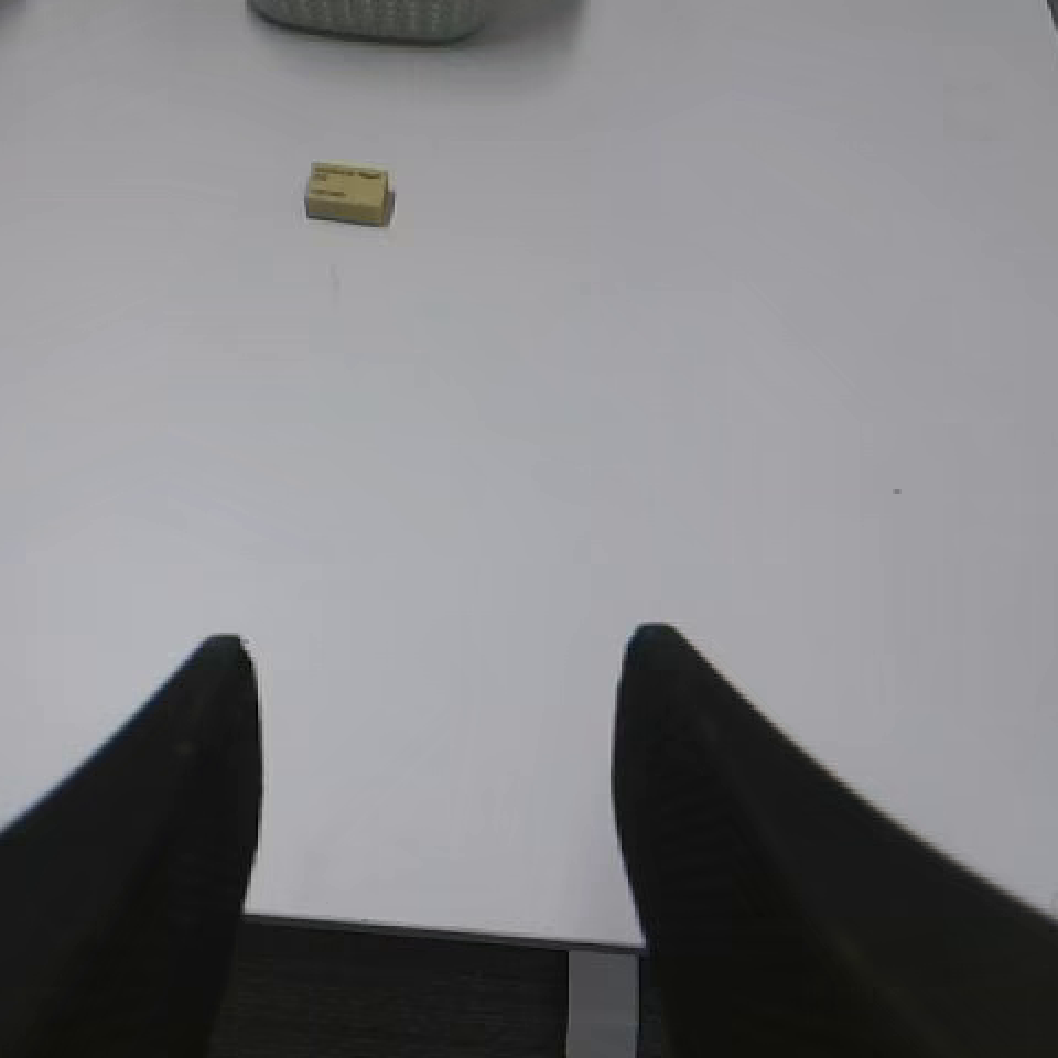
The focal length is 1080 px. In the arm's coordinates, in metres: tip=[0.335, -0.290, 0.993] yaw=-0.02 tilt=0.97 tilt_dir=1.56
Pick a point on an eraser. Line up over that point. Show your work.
Eraser: at (344, 192)
Where the gripper would land: (442, 972)
Error right in the picture ≈ -0.035 m
Error up in the picture ≈ 0.286 m
Picture right, in the arm's axes = (cos(yaw), sin(yaw)) = (cos(-0.02), sin(-0.02)) = (1.000, -0.020)
Picture up, in the arm's axes = (-sin(yaw), cos(yaw)) = (0.020, 1.000)
Move = error right × picture right + error up × picture up = -0.035 × (1.000, -0.020) + 0.286 × (0.020, 1.000) = (-0.029, 0.287) m
Goal = tip + move = (0.335, -0.290) + (-0.029, 0.287) = (0.306, -0.003) m
Distance to move = √((-0.029)² + 0.287²) = 0.288 m
Already lined up (within 0.02 m)? 0.288 ≥ 0.02, so no
